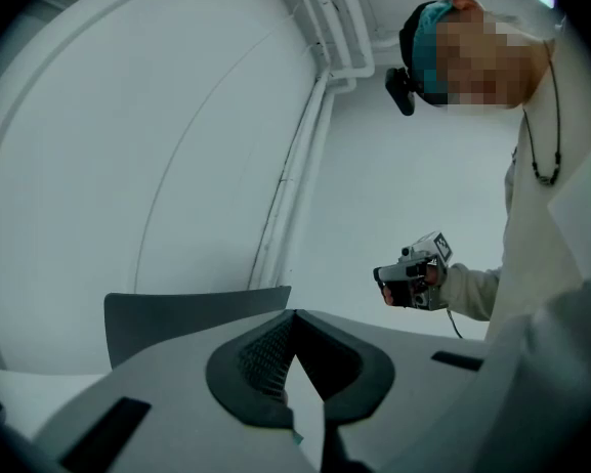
Input: What is the depth value of the point at (420, 217)? Tell me briefly.
Output: Looks like 92.5 cm.
Input: What is the depth value of the point at (333, 166)? Tell me briefly.
Output: Looks like 123.6 cm.
Input: What is the depth value of the point at (280, 303)? Tell me briefly.
Output: Looks like 78.3 cm.
Input: What is the depth value of the point at (419, 298)? Tell me briefly.
Output: Looks like 25.1 cm.
Input: What is the depth value of the point at (248, 198)? Tell me briefly.
Output: Looks like 65.9 cm.
